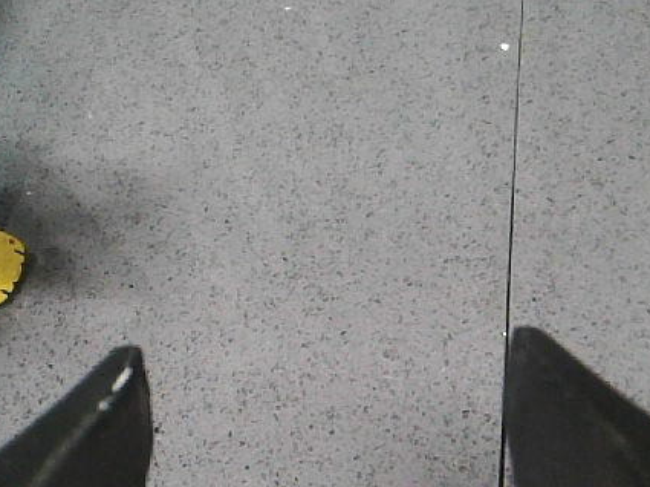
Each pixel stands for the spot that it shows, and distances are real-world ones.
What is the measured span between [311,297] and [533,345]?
0.953 feet

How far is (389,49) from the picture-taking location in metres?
0.466

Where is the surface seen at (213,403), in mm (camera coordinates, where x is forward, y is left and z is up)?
(379, 55, -78)

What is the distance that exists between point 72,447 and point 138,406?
20 millimetres

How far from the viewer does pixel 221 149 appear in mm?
453

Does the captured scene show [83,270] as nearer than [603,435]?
No

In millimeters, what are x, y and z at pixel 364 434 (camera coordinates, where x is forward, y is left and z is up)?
(359, -18, -88)

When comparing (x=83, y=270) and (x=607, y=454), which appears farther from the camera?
(x=83, y=270)

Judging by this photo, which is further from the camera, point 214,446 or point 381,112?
point 381,112

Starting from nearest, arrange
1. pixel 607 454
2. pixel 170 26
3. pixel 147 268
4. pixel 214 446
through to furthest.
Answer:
pixel 607 454
pixel 214 446
pixel 147 268
pixel 170 26

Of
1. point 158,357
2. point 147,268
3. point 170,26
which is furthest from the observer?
point 170,26

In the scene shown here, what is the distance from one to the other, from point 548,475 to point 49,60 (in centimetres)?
49.8

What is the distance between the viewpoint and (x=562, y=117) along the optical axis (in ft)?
1.377

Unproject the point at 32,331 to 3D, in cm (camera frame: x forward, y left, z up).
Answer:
(41.9, 16.0, -4.8)

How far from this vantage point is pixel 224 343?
1.289ft

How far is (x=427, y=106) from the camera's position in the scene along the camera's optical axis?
0.440 metres

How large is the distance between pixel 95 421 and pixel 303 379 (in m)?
0.290

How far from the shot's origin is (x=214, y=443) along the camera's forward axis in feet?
1.213

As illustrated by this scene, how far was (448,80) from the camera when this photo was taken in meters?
0.446

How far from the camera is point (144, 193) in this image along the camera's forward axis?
44.8cm

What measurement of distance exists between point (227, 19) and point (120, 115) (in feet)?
0.325

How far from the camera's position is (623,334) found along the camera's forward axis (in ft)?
1.175

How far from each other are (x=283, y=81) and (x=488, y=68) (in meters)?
0.126
